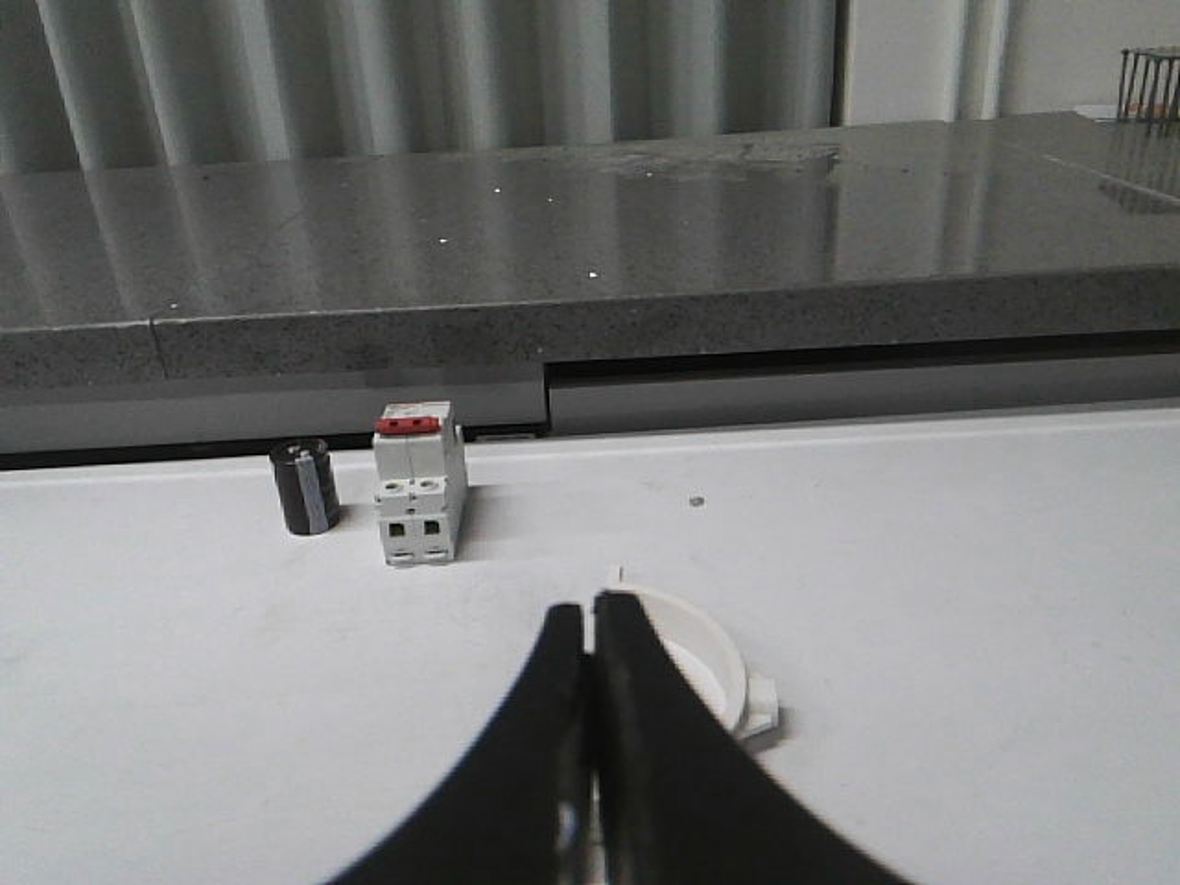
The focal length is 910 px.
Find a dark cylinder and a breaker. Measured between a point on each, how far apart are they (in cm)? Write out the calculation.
Dark cylinder: pixel (301, 461), depth ≈ 47.2 cm
Breaker: pixel (419, 437), depth ≈ 44.8 cm
Offset across the image ≈ 6.7 cm
Depth offset = 47.2 − 44.8 = 2.4 cm
Total distance = √(offset across the image² + depth offset²) = √(6.7² + 2.4²) = 7.1 cm
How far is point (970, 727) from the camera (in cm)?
34.5
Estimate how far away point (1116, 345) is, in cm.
57.3
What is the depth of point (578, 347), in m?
0.55
